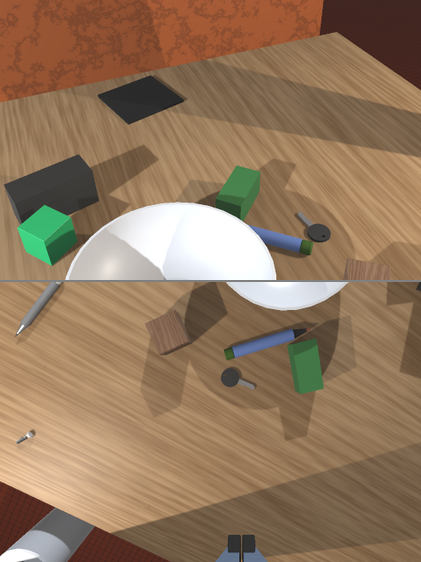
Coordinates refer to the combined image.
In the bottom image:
three-part end effector move to the marker at (263, 343):
right by 0.03 m, up by 0.12 m, forward by 0.27 m
Cam view up-or-down from the gripper axis for the block at (306, 366):
up
remaining stroke from the jaw tips to the pen at (40, 303):
0.27 m
remaining fingertip advance to the bolt:
0.27 m
camera range to the block at (306, 366):
0.39 m
claw tip to the key distance:
0.29 m
